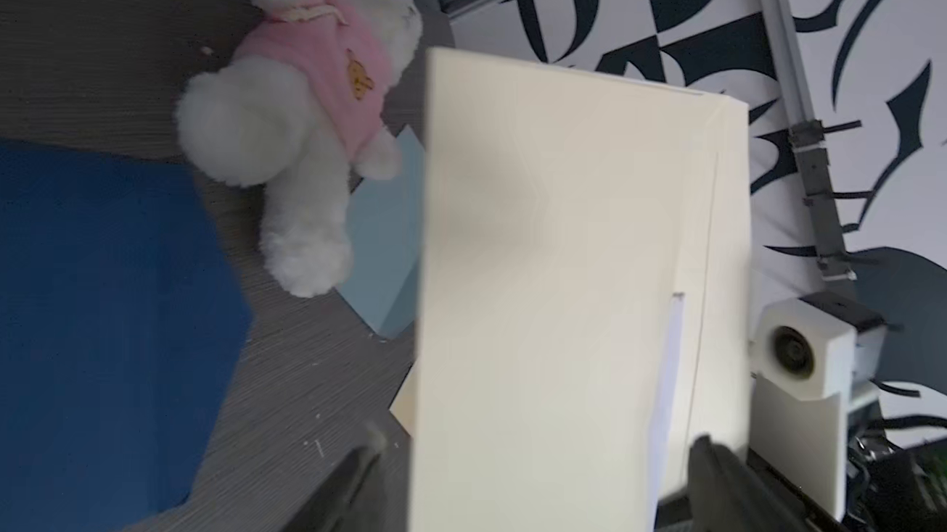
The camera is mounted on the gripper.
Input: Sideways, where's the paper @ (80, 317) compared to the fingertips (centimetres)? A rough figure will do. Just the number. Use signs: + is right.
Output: -28
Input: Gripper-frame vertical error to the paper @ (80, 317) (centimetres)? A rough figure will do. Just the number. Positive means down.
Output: 11
